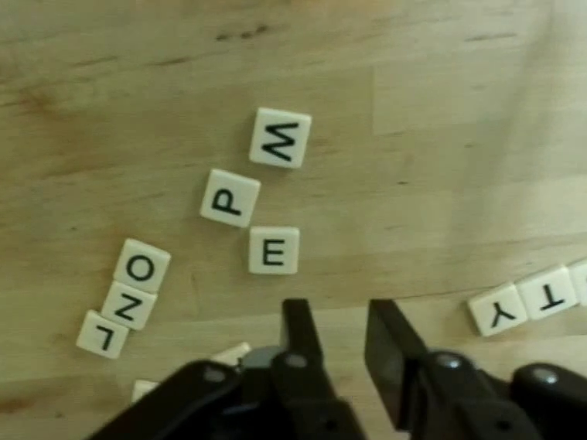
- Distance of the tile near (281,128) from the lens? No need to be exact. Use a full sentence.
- Along the camera's viewing axis, the tile near (281,128) is 8 in out.
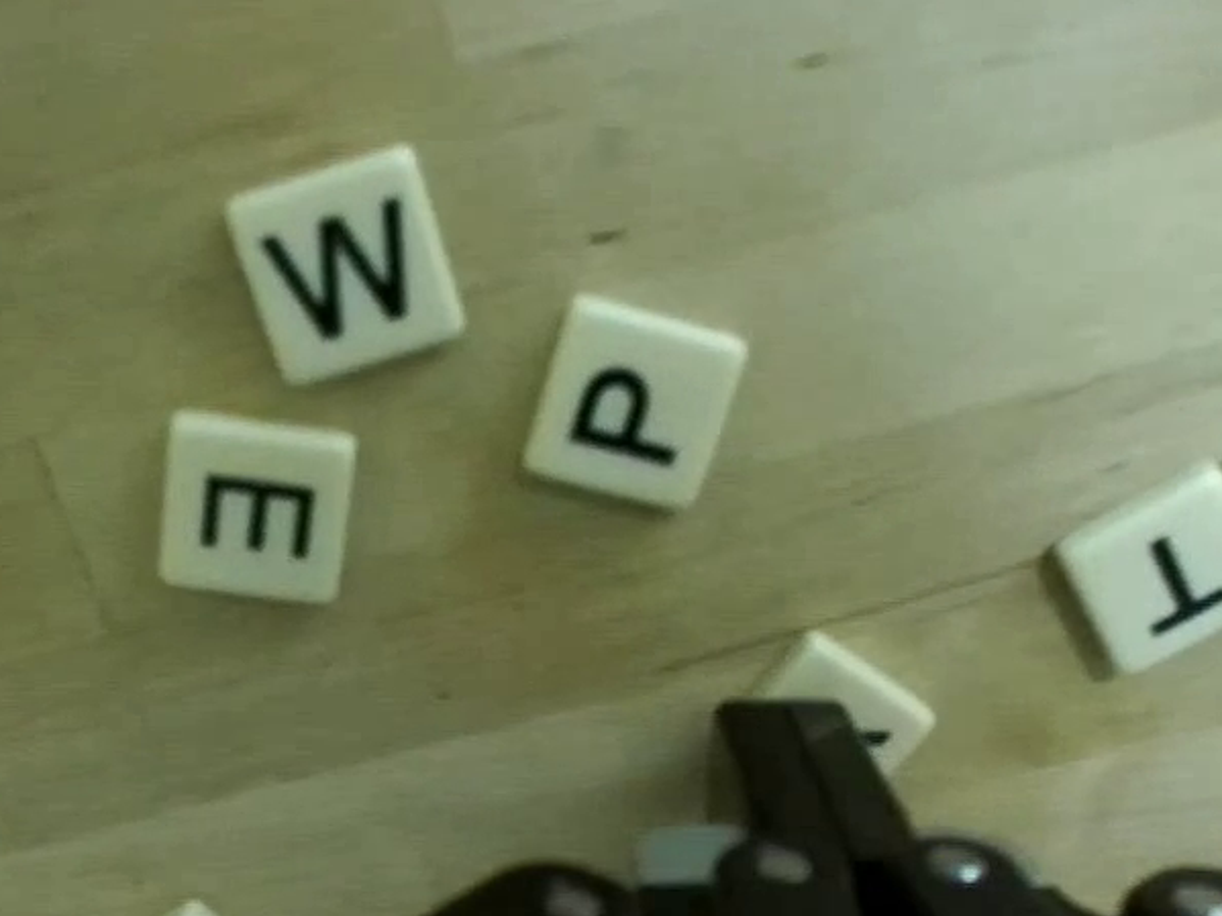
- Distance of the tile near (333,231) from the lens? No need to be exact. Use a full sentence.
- Along the camera's viewing axis, the tile near (333,231) is 6 in out.
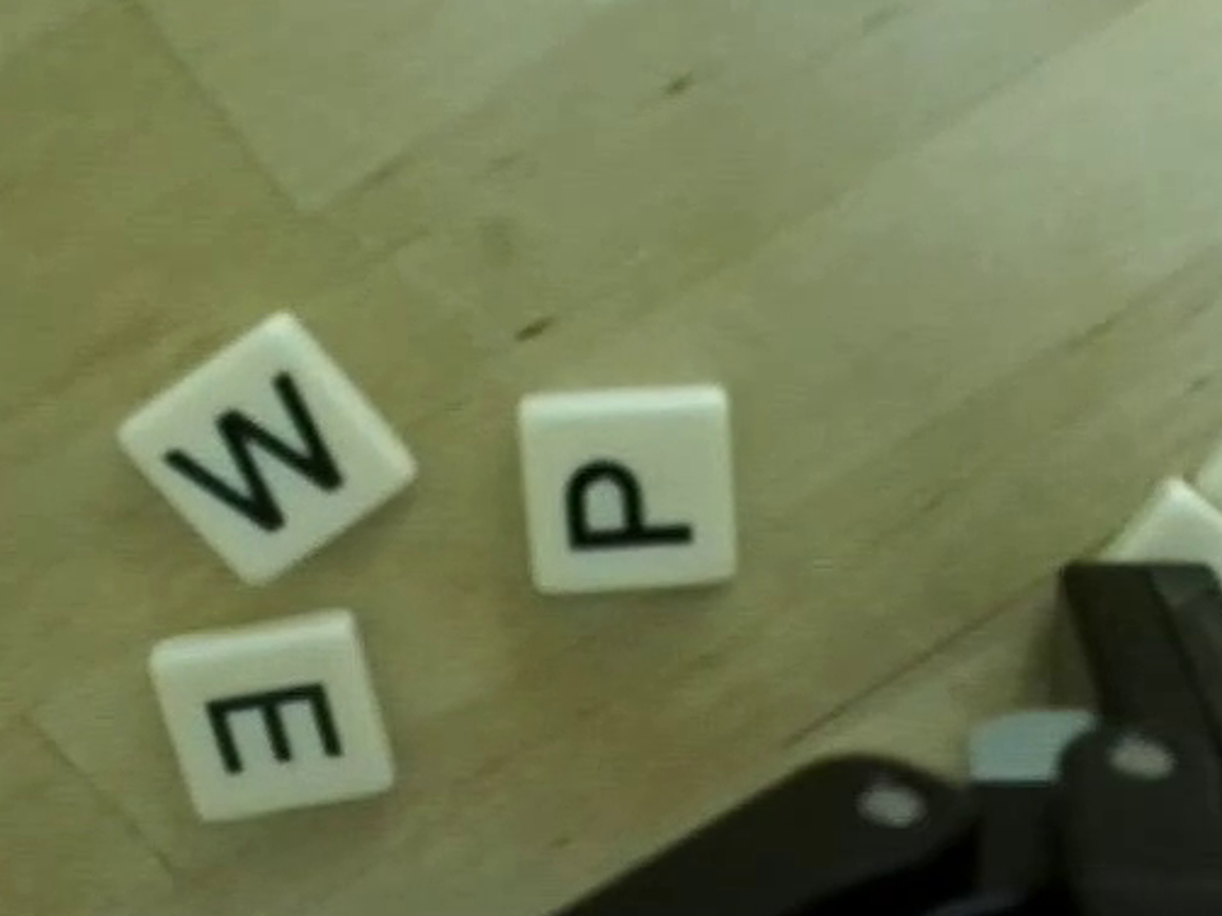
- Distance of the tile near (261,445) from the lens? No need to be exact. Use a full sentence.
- Along the camera's viewing axis, the tile near (261,445) is 6 in out.
